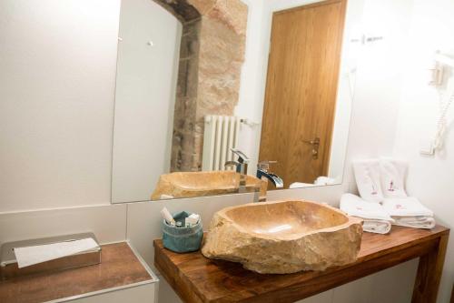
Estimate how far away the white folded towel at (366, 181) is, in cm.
197.3
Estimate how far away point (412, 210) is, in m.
1.760
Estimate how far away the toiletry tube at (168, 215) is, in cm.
117.4
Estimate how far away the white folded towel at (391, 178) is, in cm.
207.2
